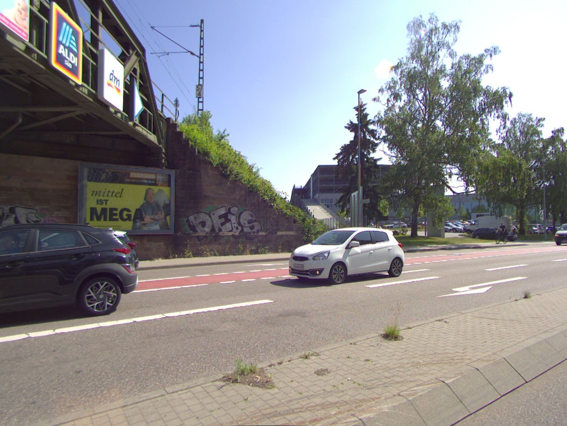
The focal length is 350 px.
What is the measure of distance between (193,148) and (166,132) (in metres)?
1.57

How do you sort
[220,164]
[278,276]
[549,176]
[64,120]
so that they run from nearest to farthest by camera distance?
[278,276] < [64,120] < [220,164] < [549,176]

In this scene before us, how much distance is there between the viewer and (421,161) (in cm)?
3526

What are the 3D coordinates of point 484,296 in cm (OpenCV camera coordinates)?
(391, 157, 694)

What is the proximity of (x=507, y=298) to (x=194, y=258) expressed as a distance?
475 inches

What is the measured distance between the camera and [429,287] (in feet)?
26.7

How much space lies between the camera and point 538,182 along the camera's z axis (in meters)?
44.2

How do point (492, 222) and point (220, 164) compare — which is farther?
point (492, 222)

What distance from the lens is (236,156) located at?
19428mm

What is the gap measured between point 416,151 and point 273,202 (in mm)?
19636

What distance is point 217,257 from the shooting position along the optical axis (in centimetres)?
1577

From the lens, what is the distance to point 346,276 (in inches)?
399

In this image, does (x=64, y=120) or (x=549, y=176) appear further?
(x=549, y=176)

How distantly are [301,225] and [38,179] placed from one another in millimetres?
13438

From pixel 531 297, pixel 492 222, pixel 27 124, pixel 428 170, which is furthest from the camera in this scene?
pixel 492 222

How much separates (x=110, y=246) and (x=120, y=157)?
1173 centimetres

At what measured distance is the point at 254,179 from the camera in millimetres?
19755

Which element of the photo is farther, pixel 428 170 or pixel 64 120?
pixel 428 170

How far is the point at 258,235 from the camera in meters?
18.9

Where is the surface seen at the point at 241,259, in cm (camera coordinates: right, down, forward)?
(-192, 204, 1595)

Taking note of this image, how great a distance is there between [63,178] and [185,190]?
5.06 metres

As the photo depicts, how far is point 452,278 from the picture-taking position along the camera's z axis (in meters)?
9.59

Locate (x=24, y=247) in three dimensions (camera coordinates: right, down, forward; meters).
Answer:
(-4.18, 0.53, 5.47)
